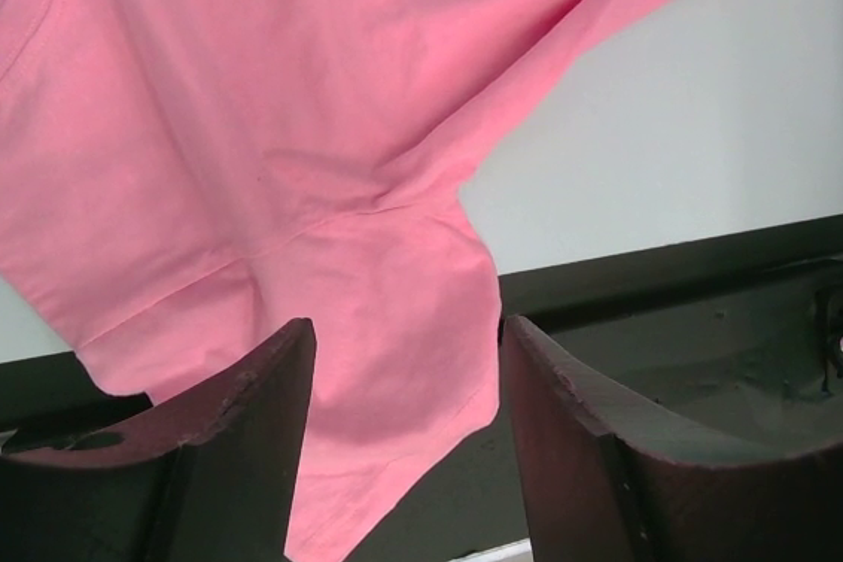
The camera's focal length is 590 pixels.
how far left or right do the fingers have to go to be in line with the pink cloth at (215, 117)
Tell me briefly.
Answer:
It's 3.2 inches left.
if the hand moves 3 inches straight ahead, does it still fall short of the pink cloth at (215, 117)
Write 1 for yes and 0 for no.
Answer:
1
